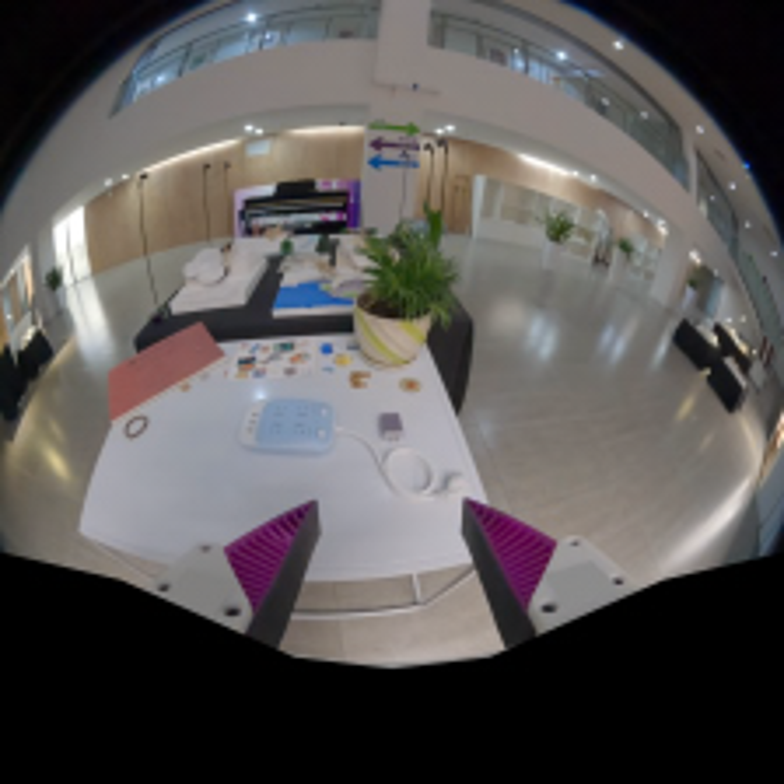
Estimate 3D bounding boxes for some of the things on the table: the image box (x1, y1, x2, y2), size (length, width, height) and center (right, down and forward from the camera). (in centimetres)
- blue power strip: [242, 399, 336, 455]; [18.0, 10.7, 3.8]; [-19.2, 6.8, 54.4] cm

